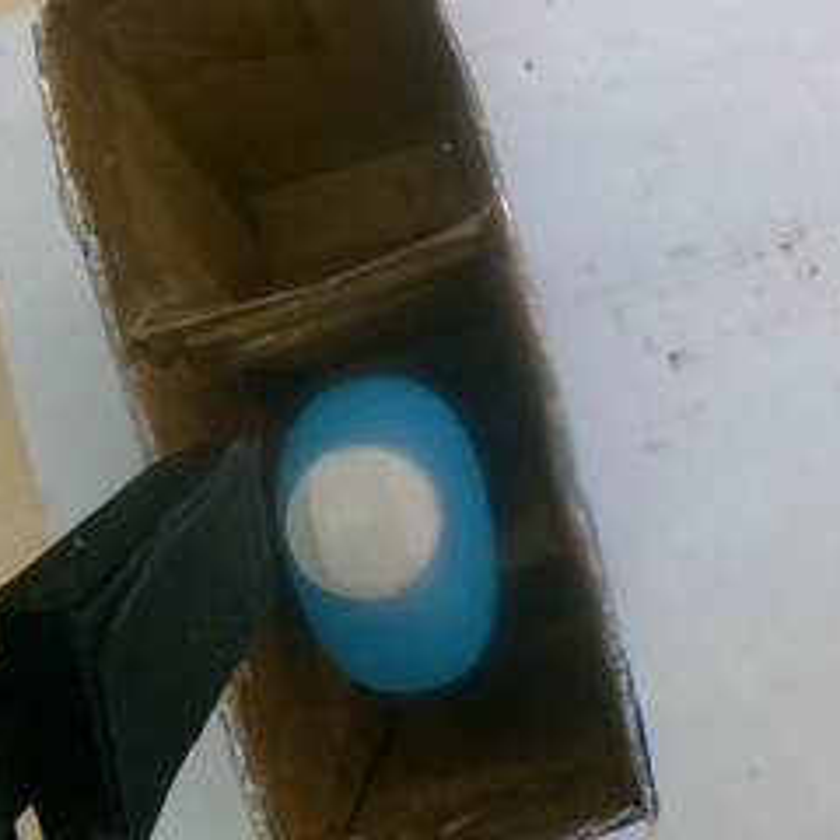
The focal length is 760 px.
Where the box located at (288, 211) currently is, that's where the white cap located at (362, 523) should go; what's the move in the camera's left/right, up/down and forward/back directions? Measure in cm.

7.1 cm left, then 11.9 cm up, then 19.5 cm forward

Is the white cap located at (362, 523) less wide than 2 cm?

no

